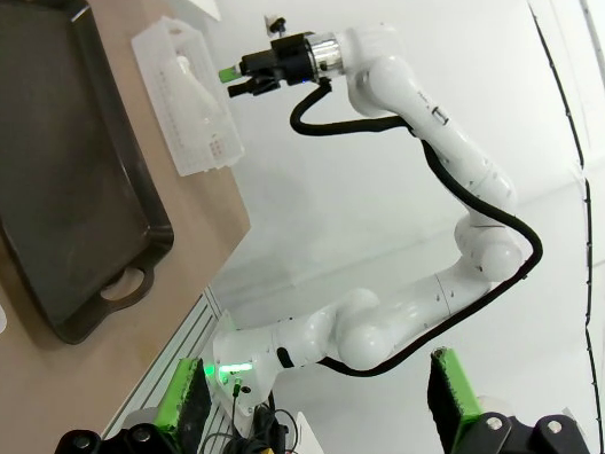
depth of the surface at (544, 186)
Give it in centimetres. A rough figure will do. About 158 centimetres from the camera.
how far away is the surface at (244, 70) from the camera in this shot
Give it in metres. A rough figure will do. Somewhere near 0.69 metres.
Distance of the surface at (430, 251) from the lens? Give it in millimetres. Around 1771 millimetres.
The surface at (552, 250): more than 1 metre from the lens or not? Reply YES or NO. YES.
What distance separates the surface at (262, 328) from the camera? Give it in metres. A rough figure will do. It's about 0.97 metres away.
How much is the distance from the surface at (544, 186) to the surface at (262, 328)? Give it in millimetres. It comes to 1353 millimetres.
